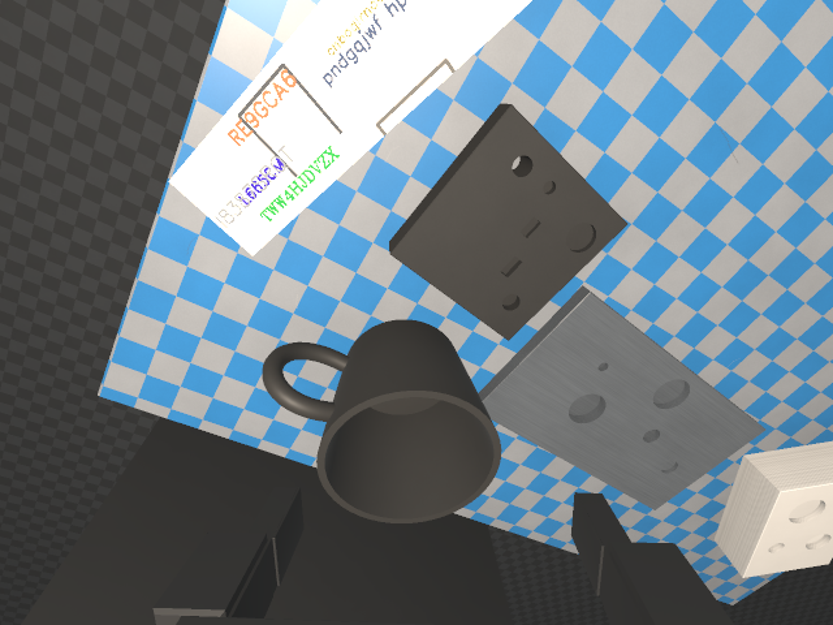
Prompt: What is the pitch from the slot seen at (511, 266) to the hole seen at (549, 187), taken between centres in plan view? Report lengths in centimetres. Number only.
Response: 4.4

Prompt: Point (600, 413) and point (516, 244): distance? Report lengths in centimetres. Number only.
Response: 15.5

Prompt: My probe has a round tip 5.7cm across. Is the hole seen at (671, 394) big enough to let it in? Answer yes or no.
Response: no

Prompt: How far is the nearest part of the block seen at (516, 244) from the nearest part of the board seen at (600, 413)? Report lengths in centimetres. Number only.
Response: 2.2

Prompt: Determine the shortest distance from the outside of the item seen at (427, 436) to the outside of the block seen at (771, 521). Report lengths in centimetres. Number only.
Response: 25.8

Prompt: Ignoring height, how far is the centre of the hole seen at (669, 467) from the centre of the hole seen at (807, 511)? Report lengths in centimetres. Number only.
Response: 11.1

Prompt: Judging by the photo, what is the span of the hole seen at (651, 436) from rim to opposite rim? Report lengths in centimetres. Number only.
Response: 1.3

